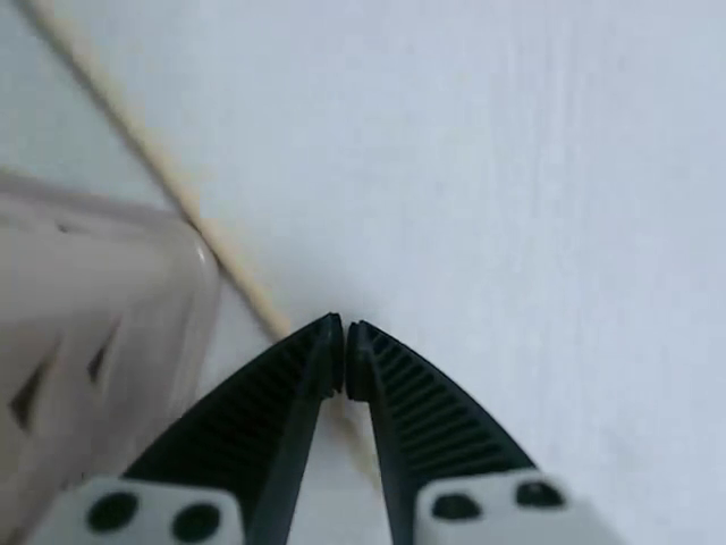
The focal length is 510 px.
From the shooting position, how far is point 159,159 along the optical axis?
0.478ft

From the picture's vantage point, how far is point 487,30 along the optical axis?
0.146 m

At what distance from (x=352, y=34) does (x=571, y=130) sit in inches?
2.71

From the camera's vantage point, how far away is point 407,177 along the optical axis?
148 millimetres

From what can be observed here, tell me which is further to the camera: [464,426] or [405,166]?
[405,166]

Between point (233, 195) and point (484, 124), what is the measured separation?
7.5 centimetres

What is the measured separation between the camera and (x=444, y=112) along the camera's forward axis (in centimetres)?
14.8

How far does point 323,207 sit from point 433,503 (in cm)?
9.1

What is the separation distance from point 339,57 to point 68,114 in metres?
0.079

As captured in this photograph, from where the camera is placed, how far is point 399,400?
105 millimetres

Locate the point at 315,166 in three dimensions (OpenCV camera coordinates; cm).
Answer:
(-1.7, -3.1, 14.7)

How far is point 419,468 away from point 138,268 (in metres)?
0.099

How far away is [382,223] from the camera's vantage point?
148mm

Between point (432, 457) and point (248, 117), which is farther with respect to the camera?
point (248, 117)

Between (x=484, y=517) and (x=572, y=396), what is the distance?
0.086m

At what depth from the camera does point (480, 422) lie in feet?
0.323

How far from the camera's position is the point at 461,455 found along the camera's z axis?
0.090 m

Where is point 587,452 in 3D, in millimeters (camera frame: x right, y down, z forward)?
(63, 53, 151)

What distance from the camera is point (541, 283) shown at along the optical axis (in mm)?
150

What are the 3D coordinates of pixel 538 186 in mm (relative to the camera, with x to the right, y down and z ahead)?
(48, -25, 149)
